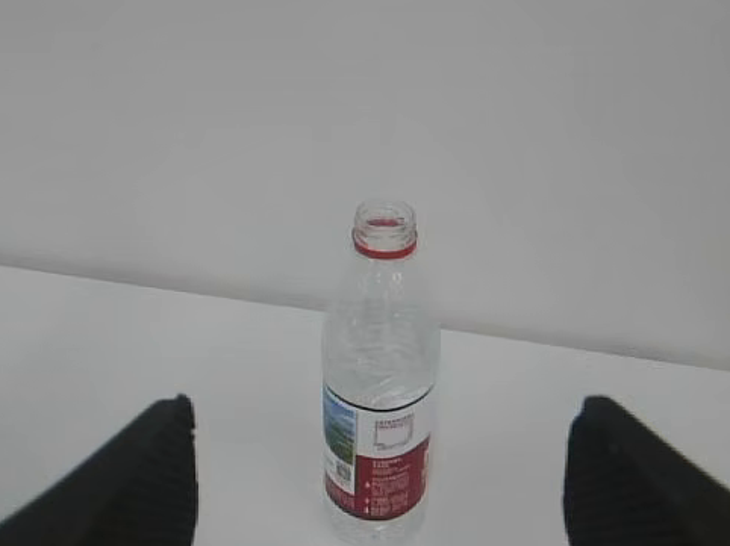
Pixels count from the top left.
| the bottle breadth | 61 mm |
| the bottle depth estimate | 378 mm |
